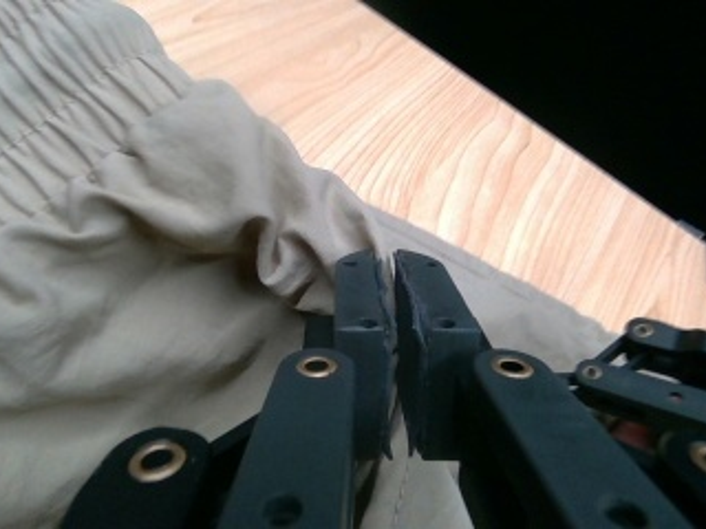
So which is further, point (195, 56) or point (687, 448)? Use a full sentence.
Seen from the camera, of point (195, 56) and point (687, 448) the further one is point (195, 56).
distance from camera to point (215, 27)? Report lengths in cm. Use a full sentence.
The z-distance from the camera to point (215, 27) is 26.7 cm.
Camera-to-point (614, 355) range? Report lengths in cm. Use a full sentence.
The camera sees point (614, 355) at a depth of 16.8 cm.
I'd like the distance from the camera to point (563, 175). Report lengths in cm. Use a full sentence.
From the lens, point (563, 175) is about 29.9 cm away.
